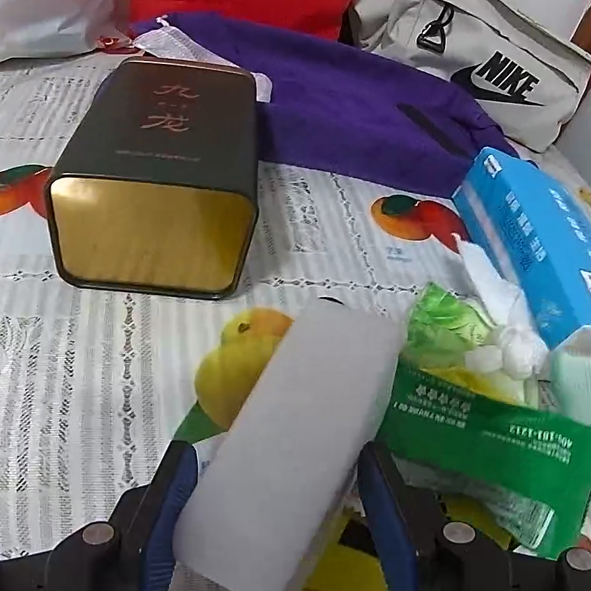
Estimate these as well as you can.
**Question:** If you counted objects on each side of the photo's vertical midline, which side's count, left or right, would include the green packet near (528, 464)?
(a) right
(b) left
**Answer:** (a)

**Question:** If some code reports x(the white sponge block near (254, 523)) < x(the green packet near (528, 464)) for this photo, which way across the image, right or left, does its x-axis run?
(a) left
(b) right
**Answer:** (b)

